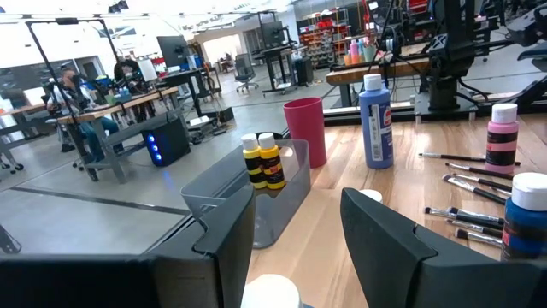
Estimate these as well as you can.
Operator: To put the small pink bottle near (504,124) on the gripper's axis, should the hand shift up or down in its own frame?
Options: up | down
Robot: down
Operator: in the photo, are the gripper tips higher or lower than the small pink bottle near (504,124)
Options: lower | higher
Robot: lower
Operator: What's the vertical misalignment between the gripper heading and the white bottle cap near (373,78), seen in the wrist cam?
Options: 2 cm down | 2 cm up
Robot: 2 cm up
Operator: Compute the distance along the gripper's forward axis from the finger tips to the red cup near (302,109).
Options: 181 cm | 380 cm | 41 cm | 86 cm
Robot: 41 cm
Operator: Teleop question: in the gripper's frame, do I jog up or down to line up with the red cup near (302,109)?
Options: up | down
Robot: down
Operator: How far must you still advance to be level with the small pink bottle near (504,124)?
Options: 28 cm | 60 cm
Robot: 28 cm
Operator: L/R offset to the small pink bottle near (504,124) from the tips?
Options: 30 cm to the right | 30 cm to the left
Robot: 30 cm to the right
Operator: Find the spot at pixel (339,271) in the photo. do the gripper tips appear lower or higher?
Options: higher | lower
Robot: higher
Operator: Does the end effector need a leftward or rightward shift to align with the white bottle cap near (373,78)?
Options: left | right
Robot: right
